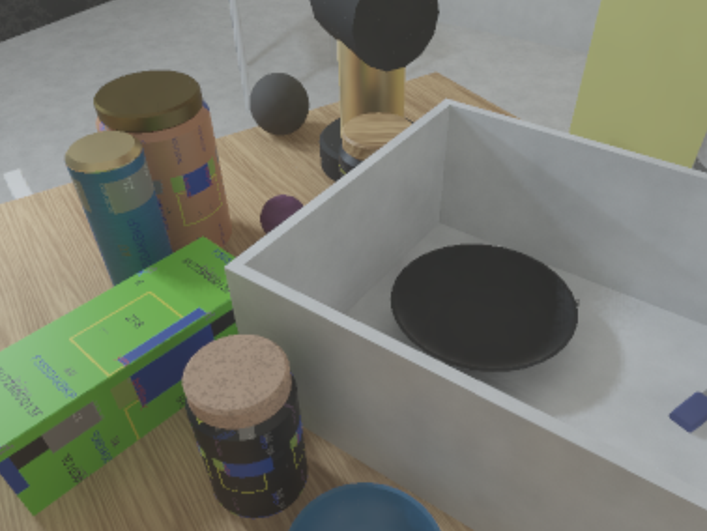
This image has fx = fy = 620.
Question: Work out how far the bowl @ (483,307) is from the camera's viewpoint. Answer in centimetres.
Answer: 49.5 cm

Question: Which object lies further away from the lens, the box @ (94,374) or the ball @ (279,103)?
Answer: the ball

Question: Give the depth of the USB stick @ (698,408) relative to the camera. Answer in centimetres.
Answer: 41.1 cm

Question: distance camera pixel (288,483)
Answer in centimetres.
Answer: 35.3 cm

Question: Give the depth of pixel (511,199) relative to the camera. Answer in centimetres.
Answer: 52.7 cm

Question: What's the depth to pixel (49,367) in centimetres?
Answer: 37.7 cm

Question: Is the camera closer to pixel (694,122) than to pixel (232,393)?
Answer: no

